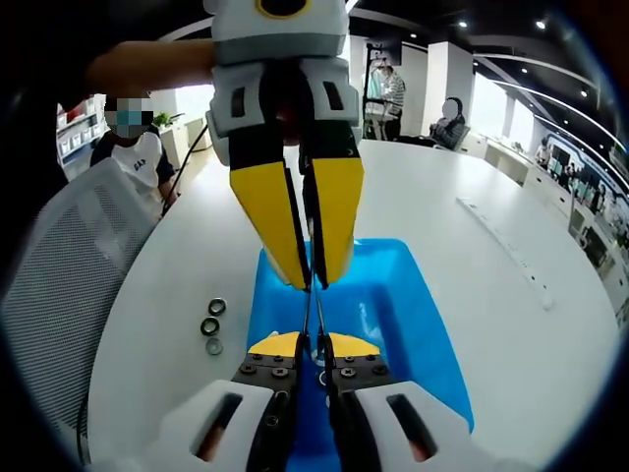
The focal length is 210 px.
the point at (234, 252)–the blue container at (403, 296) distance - 7 in
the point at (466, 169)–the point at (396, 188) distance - 17 in
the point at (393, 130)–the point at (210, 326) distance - 102 in
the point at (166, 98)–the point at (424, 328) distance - 202 in
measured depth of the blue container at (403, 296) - 6 in
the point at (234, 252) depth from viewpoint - 9 in
